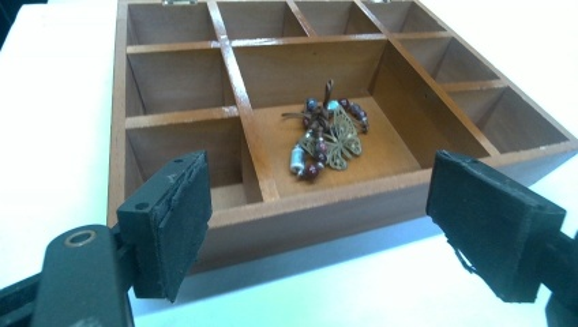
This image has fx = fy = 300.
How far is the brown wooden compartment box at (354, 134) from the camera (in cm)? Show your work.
Real size ≈ 25.9 cm
Endpoints: (112, 134), (569, 134)
Apparent size = 569 - 112 = 457 px
Depth = focal length · real size / apparent size = 300 · 25.9 / 457 = 17.0 cm
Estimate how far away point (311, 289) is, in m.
0.155
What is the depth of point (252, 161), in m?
0.138
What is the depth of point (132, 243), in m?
0.064
